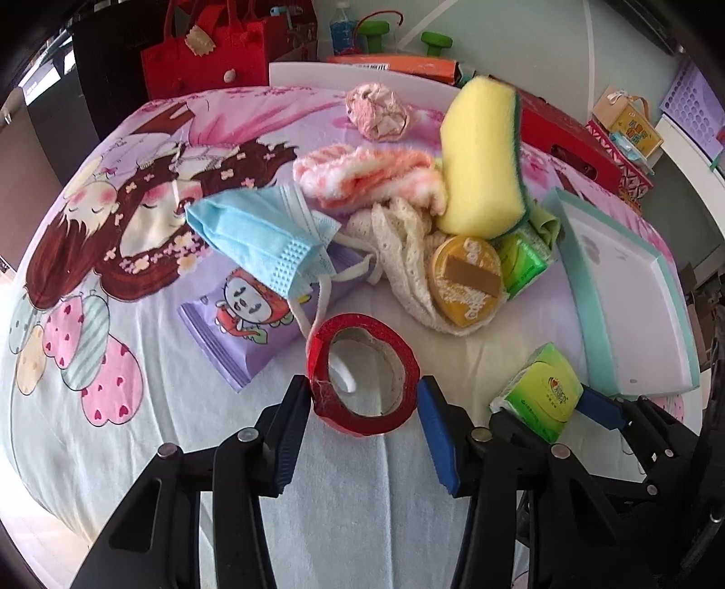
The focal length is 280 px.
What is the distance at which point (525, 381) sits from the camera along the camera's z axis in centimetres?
13.7

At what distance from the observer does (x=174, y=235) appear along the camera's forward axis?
6.77 inches

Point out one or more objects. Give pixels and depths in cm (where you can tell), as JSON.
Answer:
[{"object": "red tape roll", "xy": [362, 374], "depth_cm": 15.0}, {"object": "cartoon-print sheet", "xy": [112, 271]}, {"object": "purple wipes packet", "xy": [244, 326], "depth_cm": 12.8}, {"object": "pink scrunchie", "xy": [375, 110], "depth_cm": 22.8}]

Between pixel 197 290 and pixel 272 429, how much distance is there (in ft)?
0.397

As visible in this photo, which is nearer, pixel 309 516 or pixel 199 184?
pixel 309 516

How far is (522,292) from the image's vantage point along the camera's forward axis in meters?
0.193

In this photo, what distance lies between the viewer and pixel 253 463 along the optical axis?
0.067 metres

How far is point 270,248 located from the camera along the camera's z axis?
11.8 centimetres

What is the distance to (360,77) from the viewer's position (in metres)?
0.320

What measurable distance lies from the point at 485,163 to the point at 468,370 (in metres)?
0.119

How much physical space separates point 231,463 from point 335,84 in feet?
1.589

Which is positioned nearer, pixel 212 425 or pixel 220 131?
pixel 212 425

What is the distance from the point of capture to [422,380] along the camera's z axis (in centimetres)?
11.0

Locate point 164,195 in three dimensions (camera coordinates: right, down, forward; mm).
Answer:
(-175, -103, 186)

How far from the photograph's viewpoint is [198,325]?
0.423 ft

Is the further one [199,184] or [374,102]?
[374,102]

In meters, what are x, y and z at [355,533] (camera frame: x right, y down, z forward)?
(-0.003, 0.115, 0.111)

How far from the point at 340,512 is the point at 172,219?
23.5cm
